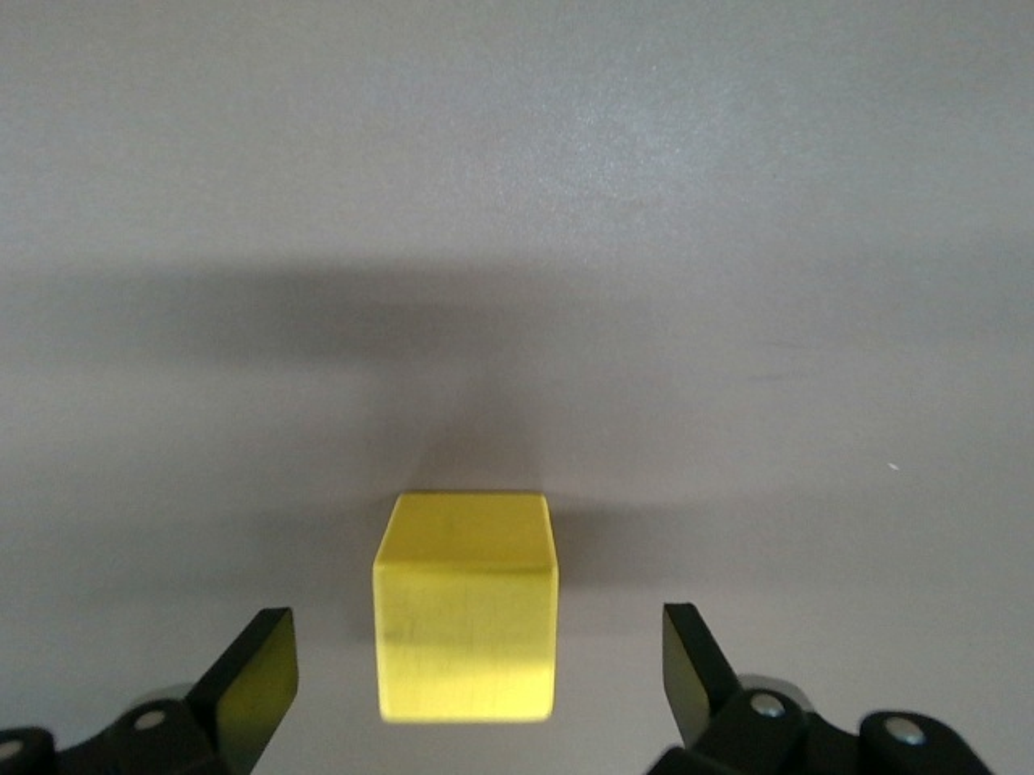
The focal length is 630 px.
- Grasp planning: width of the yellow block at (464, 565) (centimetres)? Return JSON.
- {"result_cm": 4.7}
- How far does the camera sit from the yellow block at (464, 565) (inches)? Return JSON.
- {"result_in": 6.4}
